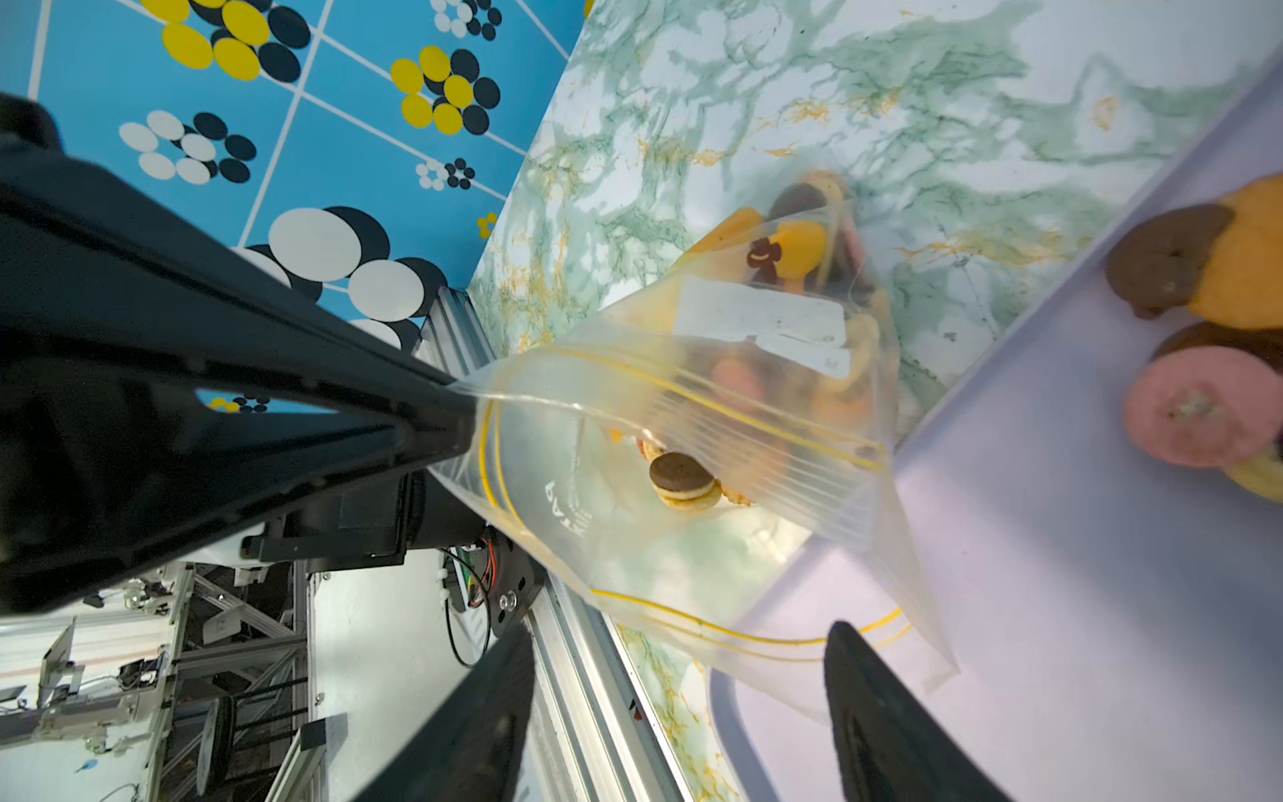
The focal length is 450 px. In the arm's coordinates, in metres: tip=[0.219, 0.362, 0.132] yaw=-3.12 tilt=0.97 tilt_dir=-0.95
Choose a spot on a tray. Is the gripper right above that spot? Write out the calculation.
Tray: at (1102, 563)
Where the gripper would land: (854, 594)
Error right in the image ≈ 0.077 m
Error up in the image ≈ 0.013 m
Image right, in the arm's axes = (cos(yaw), sin(yaw)) = (cos(-3.12), sin(-3.12)) = (-1.000, -0.022)
Image up, in the arm's axes = (-sin(yaw), cos(yaw)) = (0.022, -1.000)
Move = error right · image right + error up · image up = 0.077 · (-1.000, -0.022) + 0.013 · (0.022, -1.000) = (-0.077, -0.015) m
Target = tip + move = (0.219, 0.362) + (-0.077, -0.015) = (0.142, 0.347) m
Length of the move = √((-0.077)² + (-0.015)²) = 0.078 m
Lined up (within 0.02 m)? 0.078 ≥ 0.02, so no
